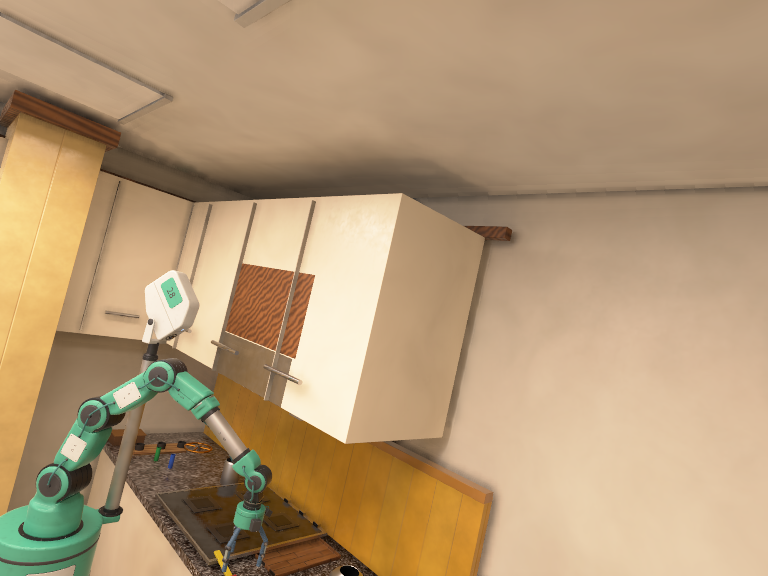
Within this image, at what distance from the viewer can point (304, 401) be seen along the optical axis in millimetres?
1696

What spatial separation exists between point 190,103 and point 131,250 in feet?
3.970

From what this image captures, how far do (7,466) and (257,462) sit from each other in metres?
1.464

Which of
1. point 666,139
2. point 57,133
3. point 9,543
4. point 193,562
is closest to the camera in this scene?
point 666,139

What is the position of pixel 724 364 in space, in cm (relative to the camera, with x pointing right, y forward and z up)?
(103.7, 136.2, -23.3)

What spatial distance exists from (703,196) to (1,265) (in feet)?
9.408

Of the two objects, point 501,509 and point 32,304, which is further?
point 32,304

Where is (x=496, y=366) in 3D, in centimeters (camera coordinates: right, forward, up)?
(47.1, 187.5, -32.9)

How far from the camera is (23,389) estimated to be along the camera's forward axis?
215.0cm

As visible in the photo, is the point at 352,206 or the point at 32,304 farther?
the point at 32,304

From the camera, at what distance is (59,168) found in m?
2.148

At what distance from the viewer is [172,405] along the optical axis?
10.423ft

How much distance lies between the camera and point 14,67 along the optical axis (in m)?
1.773

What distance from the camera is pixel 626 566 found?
142.9cm

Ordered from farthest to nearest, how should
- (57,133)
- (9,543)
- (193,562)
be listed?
(57,133) → (193,562) → (9,543)

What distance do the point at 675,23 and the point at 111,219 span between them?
2685 mm

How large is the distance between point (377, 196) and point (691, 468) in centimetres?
133.9

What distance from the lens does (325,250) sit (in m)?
1.795

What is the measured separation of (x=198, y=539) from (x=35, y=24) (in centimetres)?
200.9

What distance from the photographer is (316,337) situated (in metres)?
1.724

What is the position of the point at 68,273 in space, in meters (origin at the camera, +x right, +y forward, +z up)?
(-1.567, 2.222, 0.072)

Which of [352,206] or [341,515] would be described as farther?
[341,515]

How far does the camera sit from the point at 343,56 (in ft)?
3.927
